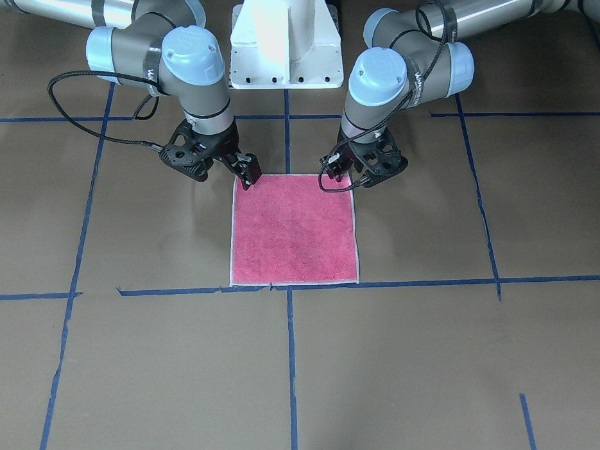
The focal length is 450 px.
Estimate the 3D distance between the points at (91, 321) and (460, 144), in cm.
82.1
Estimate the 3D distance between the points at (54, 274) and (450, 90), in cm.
76.1
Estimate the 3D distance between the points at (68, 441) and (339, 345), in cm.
46.4
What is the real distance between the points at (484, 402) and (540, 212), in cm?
41.0
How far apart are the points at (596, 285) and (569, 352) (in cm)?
15.1
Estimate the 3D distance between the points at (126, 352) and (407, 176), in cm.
63.9
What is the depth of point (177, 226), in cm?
87.6
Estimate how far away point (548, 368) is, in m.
0.789
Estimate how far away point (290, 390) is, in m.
0.758
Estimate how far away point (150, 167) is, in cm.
92.5
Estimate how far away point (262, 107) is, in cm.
100.8
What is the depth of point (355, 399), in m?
0.756
